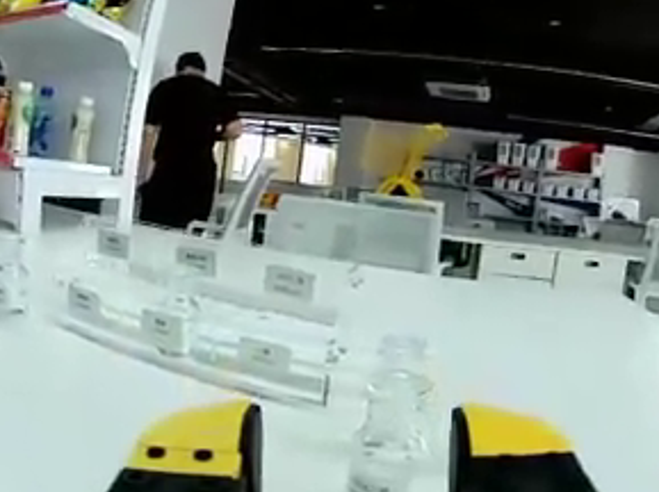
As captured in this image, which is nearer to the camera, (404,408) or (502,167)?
(404,408)

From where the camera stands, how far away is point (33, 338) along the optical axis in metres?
0.439

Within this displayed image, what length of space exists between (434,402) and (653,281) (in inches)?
90.34

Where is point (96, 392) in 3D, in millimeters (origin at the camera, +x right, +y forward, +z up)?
(-199, 368, -132)

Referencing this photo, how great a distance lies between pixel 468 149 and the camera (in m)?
5.340

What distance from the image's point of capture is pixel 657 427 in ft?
1.209

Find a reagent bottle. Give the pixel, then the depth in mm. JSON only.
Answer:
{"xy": [388, 436], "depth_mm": 257}

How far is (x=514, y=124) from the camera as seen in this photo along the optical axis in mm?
5135

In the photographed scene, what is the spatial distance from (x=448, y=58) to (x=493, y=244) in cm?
315.4

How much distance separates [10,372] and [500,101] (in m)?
5.458

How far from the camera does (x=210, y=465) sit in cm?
8.0

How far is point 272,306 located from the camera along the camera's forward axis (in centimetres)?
46.5

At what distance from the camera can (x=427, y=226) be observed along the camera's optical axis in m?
1.266

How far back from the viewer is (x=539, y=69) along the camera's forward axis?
14.872 feet

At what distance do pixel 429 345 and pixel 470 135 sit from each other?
16.680 feet

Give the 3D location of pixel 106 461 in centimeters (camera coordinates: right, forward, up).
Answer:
(-15.0, 27.7, -14.9)

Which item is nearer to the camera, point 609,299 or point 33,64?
point 609,299

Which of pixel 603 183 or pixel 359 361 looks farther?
pixel 603 183
